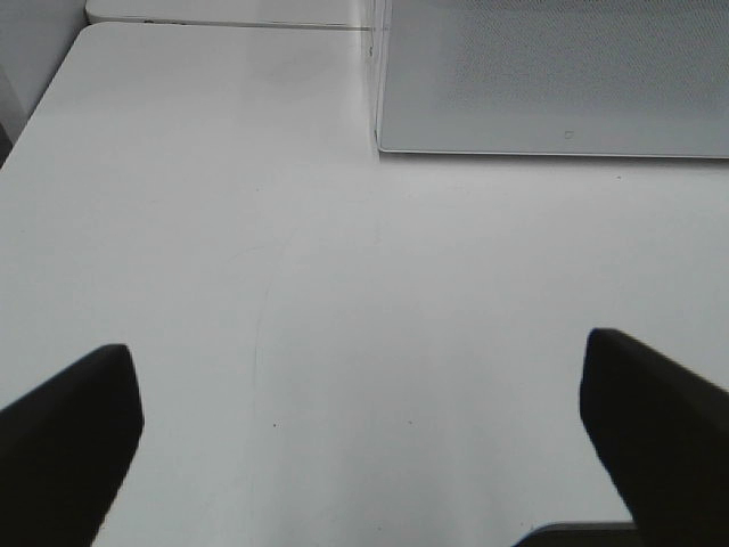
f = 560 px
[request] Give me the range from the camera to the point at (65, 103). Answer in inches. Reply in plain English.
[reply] The distance from the camera to the point at (65, 103) is 22.7 in.
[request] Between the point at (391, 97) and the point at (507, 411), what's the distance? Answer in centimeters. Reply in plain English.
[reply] The vector from the point at (391, 97) to the point at (507, 411) has a length of 27.2 cm.
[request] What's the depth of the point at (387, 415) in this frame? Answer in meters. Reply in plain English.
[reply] Along the camera's viewing axis, the point at (387, 415) is 0.377 m out.
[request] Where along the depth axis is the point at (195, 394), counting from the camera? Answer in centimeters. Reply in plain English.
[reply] Measured from the camera, the point at (195, 394) is 38.1 cm away.
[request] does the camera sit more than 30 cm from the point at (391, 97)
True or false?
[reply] True
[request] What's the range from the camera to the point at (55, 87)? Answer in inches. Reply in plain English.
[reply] The camera is separated from the point at (55, 87) by 23.3 in.
